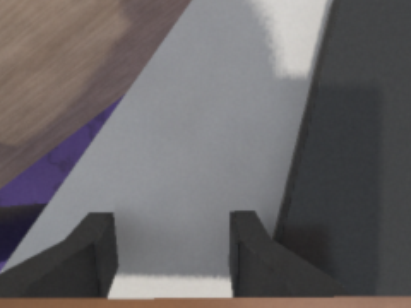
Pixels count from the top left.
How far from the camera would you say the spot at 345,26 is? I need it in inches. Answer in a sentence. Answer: The camera is 5.2 inches from the spot at 345,26.
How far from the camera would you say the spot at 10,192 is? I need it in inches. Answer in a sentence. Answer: The camera is 41.5 inches from the spot at 10,192.
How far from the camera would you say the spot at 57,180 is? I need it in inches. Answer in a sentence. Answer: The camera is 41.4 inches from the spot at 57,180.
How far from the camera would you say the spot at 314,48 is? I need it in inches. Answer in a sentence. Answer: The camera is 5.6 inches from the spot at 314,48.
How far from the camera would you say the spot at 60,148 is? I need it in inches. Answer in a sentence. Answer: The camera is 41.7 inches from the spot at 60,148.
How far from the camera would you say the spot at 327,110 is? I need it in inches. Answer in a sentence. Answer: The camera is 5.2 inches from the spot at 327,110.
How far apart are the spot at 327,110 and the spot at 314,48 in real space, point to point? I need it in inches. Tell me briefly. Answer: ~0.9 inches
